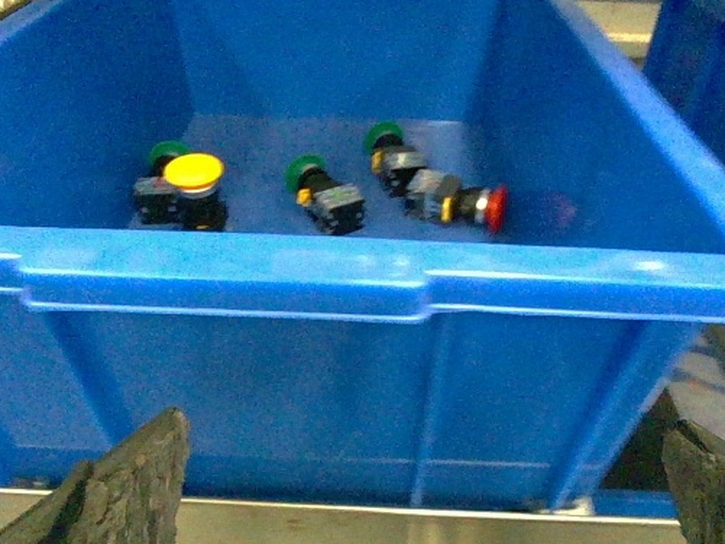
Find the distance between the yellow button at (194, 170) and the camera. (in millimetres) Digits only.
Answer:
419
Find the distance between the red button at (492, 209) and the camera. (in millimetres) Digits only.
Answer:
445
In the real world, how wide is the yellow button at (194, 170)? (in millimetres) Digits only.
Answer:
43
